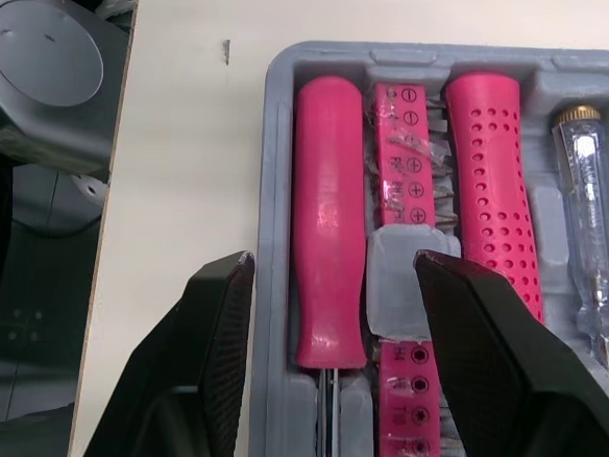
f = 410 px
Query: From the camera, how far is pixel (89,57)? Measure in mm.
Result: 227
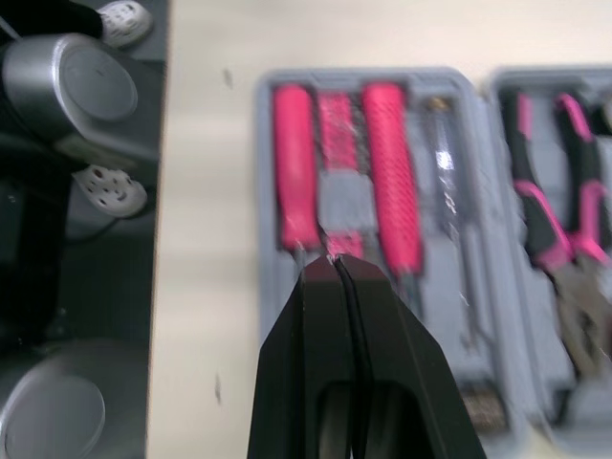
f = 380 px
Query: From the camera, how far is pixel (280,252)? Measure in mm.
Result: 184
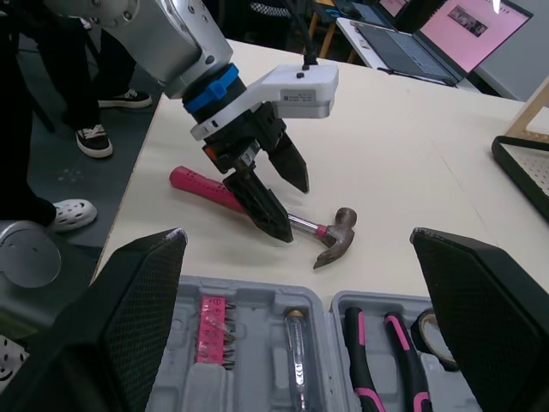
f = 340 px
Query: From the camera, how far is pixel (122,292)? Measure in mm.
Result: 62
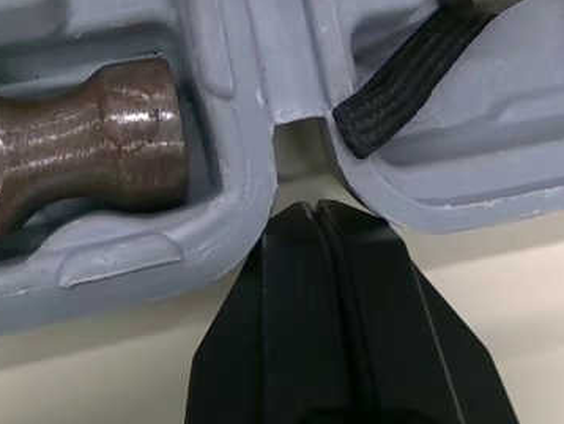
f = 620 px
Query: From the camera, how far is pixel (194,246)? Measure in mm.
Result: 78
